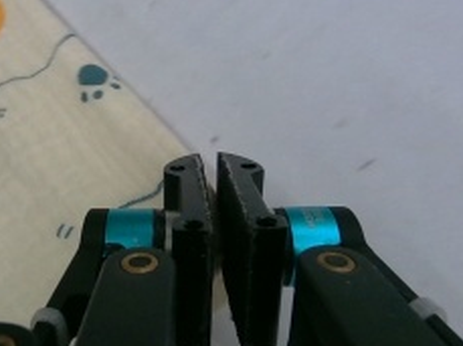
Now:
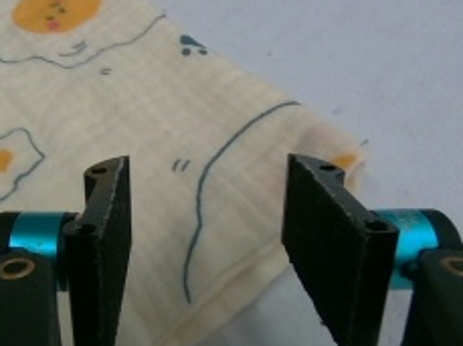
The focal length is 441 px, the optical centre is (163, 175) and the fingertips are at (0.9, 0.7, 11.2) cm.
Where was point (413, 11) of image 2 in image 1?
out of view
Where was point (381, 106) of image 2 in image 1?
[389, 117]
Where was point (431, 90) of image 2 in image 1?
[448, 96]
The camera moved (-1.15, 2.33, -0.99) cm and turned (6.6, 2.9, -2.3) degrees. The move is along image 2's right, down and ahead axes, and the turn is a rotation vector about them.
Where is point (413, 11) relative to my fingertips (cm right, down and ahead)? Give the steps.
Same point in image 1: out of view, so can't triangulate
Estimated depth ≈ 16.3 cm
Right of the camera = (x − centre x) × depth / focal length = (413 − 163) × 16.3 / 441 = 9.2 cm
Down from the camera = (y − centre y) × depth / focal length = (11 − 175) × 16.3 / 441 = -6.1 cm
From the fingertips = (right, down, depth) − fingertips = (9.2, -6.1, 16.3) − (0.9, 0.7, 11.2) = (8.3, -6.8, 5.1) cm
If I closed now, would that point be between the fingertips? no
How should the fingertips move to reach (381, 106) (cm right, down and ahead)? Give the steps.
Same point in image 1: (389, 117)
Lens distortion: small
Corrected for the turn = (389, 117) rotated by (-6.6, -2.9, 2.3) degrees = (361, 177)
Disparity in y = 177 − 106 = 71 px
Pixels from centre = 177 − 175 = 2 px
Depth = (focal length × move down − pixels from centre × move ahead) / disparity = (441 × 2.33 − 2 × (-0.99)) / 71 = (1027.53 − (-1.98)) / 71 = 1029.51 / 71 = 14.5 cm
Right of the camera = (x − centre x) × depth / focal length = (381 − 163) × 14.5 / 441 = 7.2 cm
Down from the camera = (y − centre y) × depth / focal length = (106 − 175) × 14.5 / 441 = -2.3 cm
From the fingertips = (right, down, depth) − fingertips = (7.2, -2.3, 14.5) − (0.9, 0.7, 11.2) = (6.3, -3.0, 3.3) cm
If I closed now, would that point be between the fingertips? no
